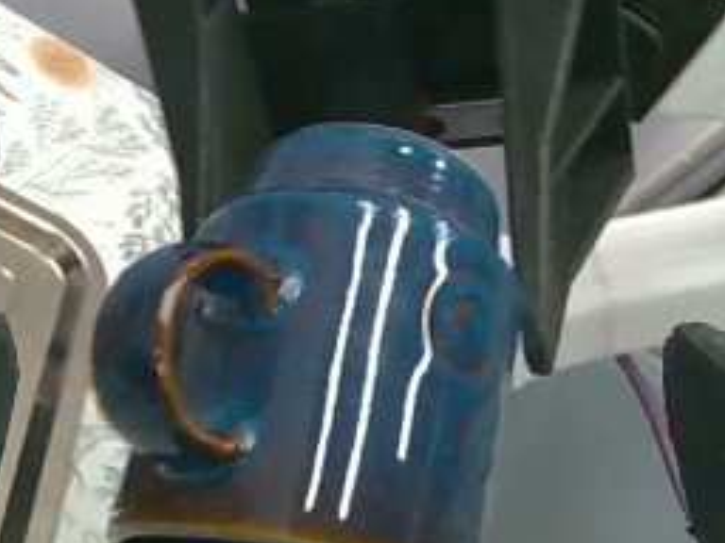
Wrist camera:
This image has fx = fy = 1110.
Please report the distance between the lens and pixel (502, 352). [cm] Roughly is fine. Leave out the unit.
20

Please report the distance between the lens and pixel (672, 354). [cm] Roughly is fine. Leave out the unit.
15

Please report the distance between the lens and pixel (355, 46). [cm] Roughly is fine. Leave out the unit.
27

